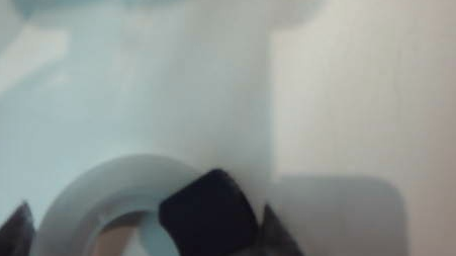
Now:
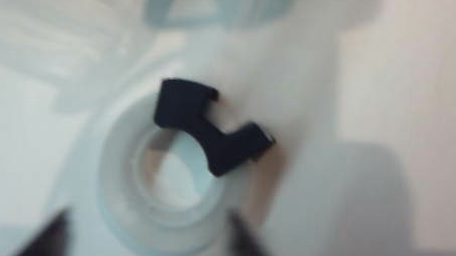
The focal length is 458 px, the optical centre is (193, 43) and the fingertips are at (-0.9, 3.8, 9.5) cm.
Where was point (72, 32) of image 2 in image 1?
out of view
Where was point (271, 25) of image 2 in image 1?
[185, 4]
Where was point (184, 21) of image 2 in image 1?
out of view
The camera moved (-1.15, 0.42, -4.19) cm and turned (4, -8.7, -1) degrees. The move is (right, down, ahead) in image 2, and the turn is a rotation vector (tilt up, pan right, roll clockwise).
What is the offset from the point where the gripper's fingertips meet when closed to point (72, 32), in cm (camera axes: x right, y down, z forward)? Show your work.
Same point in image 1: out of view, so can't triangulate
Depth ~ 17.7 cm
Right of the camera = (x - centre x) * depth / focal length = (72 - 193) * 17.7 / 458 = -4.7 cm
Down from the camera = (y - centre y) * depth / focal length = (32 - 43) * 17.7 / 458 = -0.4 cm
Offset = (right, down, depth) - fingertips = (-4.7, -0.4, 17.7) - (-0.9, 3.8, 9.5) = (-3.8, -4.2, 8.2) cm
Would closing now pinch that exact spot? no
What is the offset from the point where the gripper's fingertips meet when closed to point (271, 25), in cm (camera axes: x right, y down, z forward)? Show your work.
Same point in image 1: (185, 4)
Lens distortion: small
With the camera's turn undone = (185, 4) rotated by (-4, 8.7, 1) degrees = (255, 36)
Disparity in x = 255 - 271 = -16 px
Pixels from centre = 255 - 193 = 62 px
Depth = (focal length * move right - pixels from centre * move ahead) / disparity = (458 * (-1.15) - 62 * (-4.19)) / (-16) = (-526.7 - (-259.78)) / (-16) = -266.92 / (-16) = 16.7 cm
Right of the camera = (x - centre x) * depth / focal length = (271 - 193) * 16.7 / 458 = 2.8 cm
Down from the camera = (y - centre y) * depth / focal length = (25 - 43) * 16.7 / 458 = -0.7 cm
Offset = (right, down, depth) - fingertips = (2.8, -0.7, 16.7) - (-0.9, 3.8, 9.5) = (3.7, -4.5, 7.2) cm
Would closing now pinch that exact spot? no
